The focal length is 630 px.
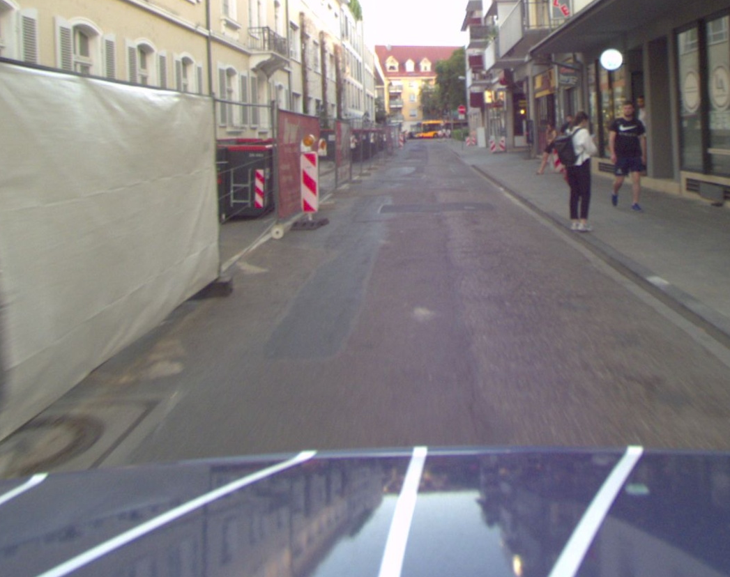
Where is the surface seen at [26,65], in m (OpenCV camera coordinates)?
(-5.84, -3.85, 10.91)

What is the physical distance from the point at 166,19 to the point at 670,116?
42.0ft

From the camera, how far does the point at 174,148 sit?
5.17 metres

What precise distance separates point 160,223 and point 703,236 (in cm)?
707

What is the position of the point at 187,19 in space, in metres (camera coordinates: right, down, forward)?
(-5.25, -7.83, 17.85)

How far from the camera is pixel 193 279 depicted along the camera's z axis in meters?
5.73

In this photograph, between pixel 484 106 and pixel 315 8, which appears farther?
pixel 484 106

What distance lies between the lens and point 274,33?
81.0ft

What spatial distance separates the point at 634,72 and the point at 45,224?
44.1 ft

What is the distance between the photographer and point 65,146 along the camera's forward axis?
3.61 metres

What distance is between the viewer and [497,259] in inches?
328

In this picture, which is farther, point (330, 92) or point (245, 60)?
point (330, 92)

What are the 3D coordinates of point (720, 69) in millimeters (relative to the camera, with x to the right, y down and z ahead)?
(6650, -3985, 10750)

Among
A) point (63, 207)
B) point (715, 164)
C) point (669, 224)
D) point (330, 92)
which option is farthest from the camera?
point (330, 92)

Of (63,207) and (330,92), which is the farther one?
(330,92)

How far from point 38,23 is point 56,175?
964 centimetres

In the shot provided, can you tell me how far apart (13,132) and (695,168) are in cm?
1136

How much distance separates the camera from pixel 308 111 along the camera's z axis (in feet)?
120

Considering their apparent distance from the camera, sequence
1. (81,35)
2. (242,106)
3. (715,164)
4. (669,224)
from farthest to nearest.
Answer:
1. (242,106)
2. (81,35)
3. (715,164)
4. (669,224)

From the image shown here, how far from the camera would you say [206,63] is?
1949 cm

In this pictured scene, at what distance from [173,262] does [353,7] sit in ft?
201

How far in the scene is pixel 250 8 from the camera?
24648 millimetres

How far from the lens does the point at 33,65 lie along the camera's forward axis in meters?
11.1
